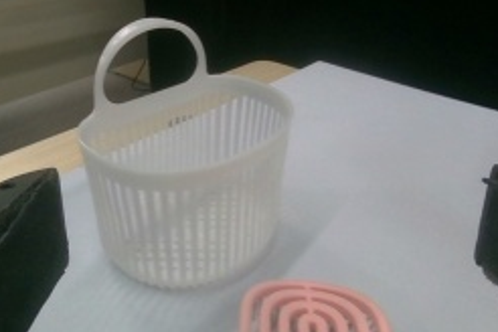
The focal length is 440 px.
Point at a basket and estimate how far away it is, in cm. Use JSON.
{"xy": [189, 187], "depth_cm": 22.0}
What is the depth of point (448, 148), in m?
0.44
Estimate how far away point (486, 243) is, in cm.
8.5
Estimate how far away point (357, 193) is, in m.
0.37
